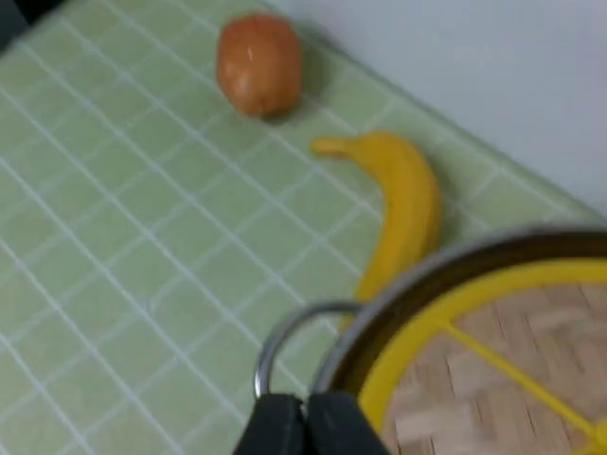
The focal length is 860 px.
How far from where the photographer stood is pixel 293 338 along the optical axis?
546 mm

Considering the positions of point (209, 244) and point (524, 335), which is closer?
point (524, 335)

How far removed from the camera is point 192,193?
630 millimetres

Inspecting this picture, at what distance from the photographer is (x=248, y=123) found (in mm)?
659

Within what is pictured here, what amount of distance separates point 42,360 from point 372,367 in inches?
9.76

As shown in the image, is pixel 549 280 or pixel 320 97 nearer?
pixel 549 280

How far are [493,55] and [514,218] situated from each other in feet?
0.356

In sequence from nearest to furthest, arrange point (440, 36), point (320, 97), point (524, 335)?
point (524, 335) → point (440, 36) → point (320, 97)

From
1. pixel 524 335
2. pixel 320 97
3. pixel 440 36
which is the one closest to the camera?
pixel 524 335

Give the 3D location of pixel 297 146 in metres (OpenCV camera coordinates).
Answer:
(-0.004, -0.060, 0.636)

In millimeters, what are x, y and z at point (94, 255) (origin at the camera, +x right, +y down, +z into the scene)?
(-151, 21, 615)

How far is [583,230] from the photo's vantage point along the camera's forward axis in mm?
465

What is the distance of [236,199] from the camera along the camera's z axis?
24.38 inches

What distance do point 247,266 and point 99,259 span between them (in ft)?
0.367

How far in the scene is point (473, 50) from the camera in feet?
1.750

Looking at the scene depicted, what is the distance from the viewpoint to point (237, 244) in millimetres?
596

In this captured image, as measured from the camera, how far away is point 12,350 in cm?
58.1

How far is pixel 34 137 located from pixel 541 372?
1.537ft

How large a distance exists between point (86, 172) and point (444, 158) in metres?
0.274

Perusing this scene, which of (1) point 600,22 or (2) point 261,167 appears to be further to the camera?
(2) point 261,167

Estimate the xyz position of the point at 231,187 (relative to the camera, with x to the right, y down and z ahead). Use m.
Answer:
(-0.053, -0.029, 0.626)

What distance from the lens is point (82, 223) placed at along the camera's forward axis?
2.082 ft

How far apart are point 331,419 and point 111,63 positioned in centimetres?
66.8
